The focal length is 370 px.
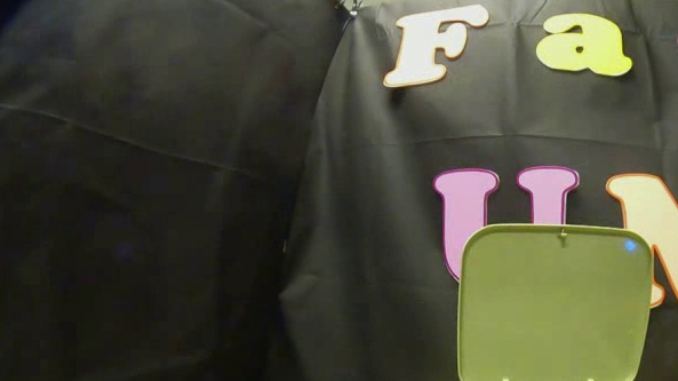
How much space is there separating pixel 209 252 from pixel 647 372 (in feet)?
2.939

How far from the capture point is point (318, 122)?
3.115 feet

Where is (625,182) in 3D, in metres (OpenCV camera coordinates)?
(0.534, -0.046, 0.543)

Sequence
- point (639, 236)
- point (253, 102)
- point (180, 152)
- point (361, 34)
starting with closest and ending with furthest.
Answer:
point (639, 236) → point (180, 152) → point (253, 102) → point (361, 34)

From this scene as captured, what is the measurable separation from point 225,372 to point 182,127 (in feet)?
1.749

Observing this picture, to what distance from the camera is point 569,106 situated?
64.7cm

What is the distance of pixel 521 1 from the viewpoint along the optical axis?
785mm

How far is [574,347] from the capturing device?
258 millimetres

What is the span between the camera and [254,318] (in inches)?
29.88

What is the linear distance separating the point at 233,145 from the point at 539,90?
0.646 m

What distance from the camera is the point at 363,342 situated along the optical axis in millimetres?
813

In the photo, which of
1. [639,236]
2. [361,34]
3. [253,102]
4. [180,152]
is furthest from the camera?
[361,34]

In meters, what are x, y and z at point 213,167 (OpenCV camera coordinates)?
(-0.242, -0.058, 0.671)

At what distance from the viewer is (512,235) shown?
0.297 meters

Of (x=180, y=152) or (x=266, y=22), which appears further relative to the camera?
(x=266, y=22)

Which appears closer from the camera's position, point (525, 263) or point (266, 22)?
point (525, 263)

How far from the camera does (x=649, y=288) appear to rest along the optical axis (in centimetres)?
23.6

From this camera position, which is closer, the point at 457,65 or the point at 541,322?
the point at 541,322

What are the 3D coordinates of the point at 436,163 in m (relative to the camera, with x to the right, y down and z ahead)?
(0.209, -0.071, 0.784)

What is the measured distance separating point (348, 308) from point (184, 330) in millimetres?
409

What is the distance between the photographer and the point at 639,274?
0.242 m

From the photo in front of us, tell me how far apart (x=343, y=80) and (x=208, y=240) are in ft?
1.928

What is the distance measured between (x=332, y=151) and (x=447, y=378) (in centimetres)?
67.8
